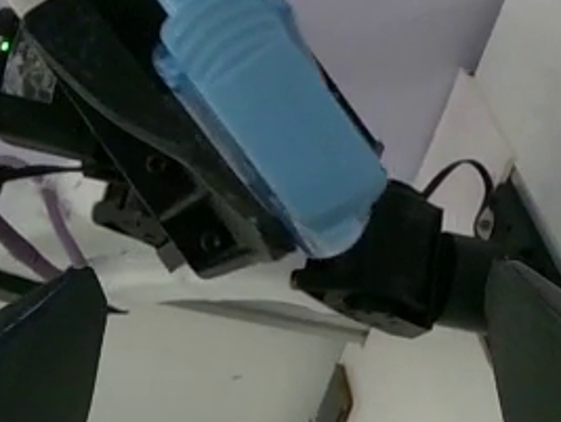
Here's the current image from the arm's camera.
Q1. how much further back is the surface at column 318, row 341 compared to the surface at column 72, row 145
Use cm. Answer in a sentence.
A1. I'd say 63.0 cm.

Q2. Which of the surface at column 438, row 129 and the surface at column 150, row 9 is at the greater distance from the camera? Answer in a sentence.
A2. The farther one is the surface at column 438, row 129.

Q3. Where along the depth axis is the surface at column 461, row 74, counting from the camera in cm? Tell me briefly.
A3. 77.3 cm.

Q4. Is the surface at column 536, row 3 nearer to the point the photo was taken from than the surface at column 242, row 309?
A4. Yes.

